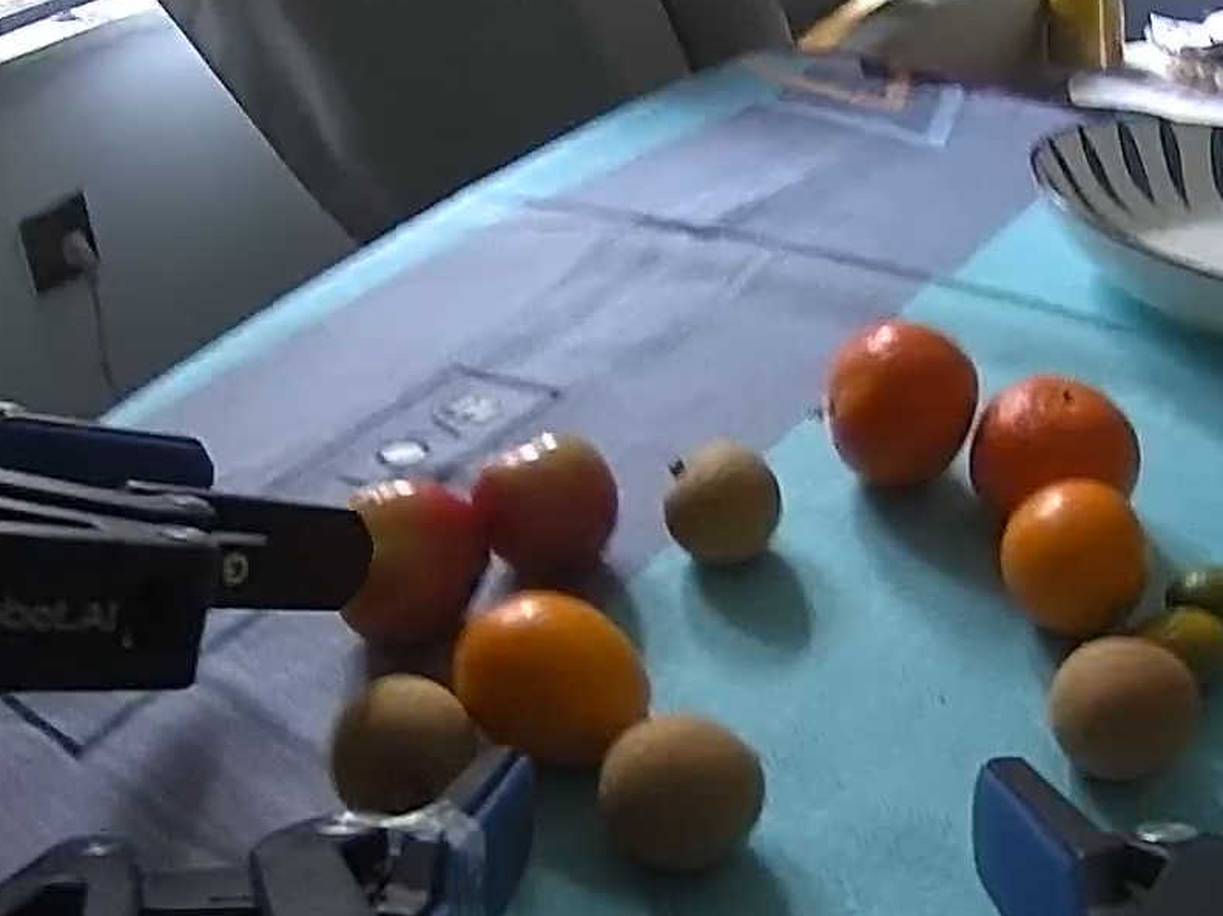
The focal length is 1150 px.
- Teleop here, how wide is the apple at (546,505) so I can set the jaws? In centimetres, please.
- The apple at (546,505): about 3.0 cm.
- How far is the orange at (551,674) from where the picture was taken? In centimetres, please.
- That's 19.3 cm.
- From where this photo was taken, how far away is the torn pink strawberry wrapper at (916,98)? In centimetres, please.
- No torn pink strawberry wrapper in view, so I can't say.
